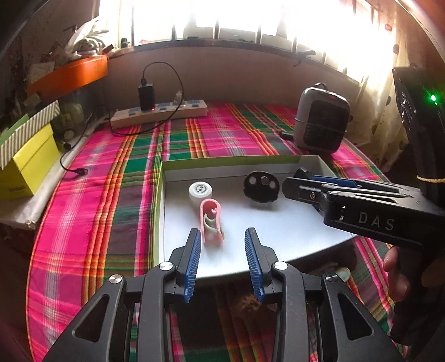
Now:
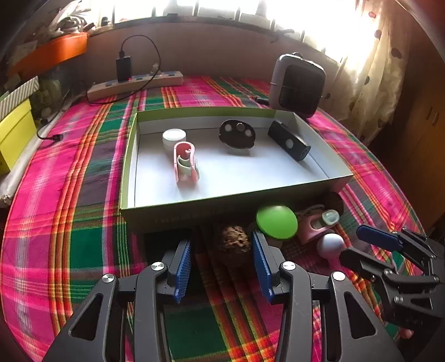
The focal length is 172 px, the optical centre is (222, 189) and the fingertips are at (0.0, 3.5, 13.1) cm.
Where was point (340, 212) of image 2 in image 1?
[352, 267]
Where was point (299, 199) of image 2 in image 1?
[316, 257]
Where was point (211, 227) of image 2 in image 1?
[232, 287]
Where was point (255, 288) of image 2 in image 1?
[265, 337]
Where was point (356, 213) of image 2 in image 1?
[370, 261]
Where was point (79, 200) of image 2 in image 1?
[109, 248]
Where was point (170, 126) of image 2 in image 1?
[196, 176]
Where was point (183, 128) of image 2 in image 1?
[208, 177]
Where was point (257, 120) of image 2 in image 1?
[282, 166]
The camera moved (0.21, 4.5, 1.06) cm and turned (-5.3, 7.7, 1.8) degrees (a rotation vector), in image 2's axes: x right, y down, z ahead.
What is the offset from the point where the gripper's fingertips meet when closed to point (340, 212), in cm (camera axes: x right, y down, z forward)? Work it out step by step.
Match in image 1: (352, 267)
Lens distortion: too large to triangulate
Estimated depth ≈ 15.0 cm
Right of the camera ≈ 12.4 cm
Down from the camera ≈ 2.4 cm
Offset = (right, down, depth) − fingertips = (12.4, 2.4, 15.0) − (0.0, 3.5, 13.1) = (12.4, -1.1, 1.9) cm
Between the fingers? no
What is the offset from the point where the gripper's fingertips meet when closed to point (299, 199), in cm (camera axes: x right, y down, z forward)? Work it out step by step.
Match in image 1: (316, 257)
Lens distortion: too large to triangulate
Estimated depth ≈ 15.6 cm
Right of the camera ≈ 7.5 cm
Down from the camera ≈ 1.0 cm
Offset = (right, down, depth) − fingertips = (7.5, 1.0, 15.6) − (0.0, 3.5, 13.1) = (7.5, -2.5, 2.5) cm
Between the fingers? no
